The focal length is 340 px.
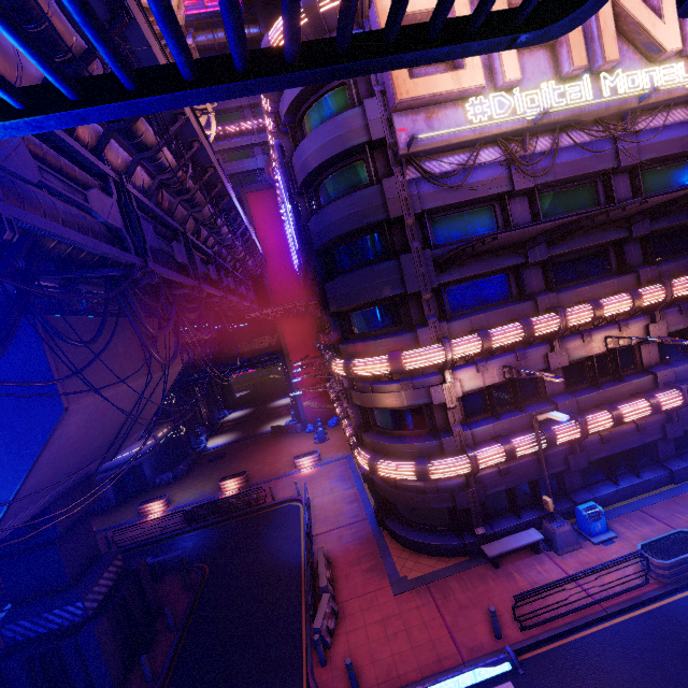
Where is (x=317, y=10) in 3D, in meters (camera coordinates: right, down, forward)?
(-0.96, -12.16, 12.53)

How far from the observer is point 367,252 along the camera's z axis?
583 inches

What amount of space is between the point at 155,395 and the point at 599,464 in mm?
22082

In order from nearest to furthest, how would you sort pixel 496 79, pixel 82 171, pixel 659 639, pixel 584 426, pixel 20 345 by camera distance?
1. pixel 82 171
2. pixel 20 345
3. pixel 659 639
4. pixel 496 79
5. pixel 584 426

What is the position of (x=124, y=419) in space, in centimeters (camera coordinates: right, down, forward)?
(-968, 334, 1514)

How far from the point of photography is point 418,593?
13695 mm

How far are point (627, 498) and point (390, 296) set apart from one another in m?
14.5

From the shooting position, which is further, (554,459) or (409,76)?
(554,459)

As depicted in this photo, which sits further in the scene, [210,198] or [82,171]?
[210,198]

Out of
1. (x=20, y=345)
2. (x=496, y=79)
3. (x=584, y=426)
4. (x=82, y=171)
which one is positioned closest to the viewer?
(x=82, y=171)

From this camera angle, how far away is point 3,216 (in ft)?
15.5

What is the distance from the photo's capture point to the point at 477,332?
44.9 ft

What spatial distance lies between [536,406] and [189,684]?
17.4 metres

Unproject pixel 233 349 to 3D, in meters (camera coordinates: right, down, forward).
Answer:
(-12.20, 0.65, 38.09)

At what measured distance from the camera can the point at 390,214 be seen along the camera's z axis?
13.5 meters

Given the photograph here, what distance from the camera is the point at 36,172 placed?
579 cm

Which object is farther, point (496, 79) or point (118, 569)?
point (118, 569)

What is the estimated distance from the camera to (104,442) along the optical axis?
1441 centimetres

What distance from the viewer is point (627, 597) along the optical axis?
1155cm

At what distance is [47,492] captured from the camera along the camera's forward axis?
11.8 metres

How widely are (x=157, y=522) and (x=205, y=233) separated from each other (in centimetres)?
2099

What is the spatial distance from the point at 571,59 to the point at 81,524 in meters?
26.2

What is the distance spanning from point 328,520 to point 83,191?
19241mm
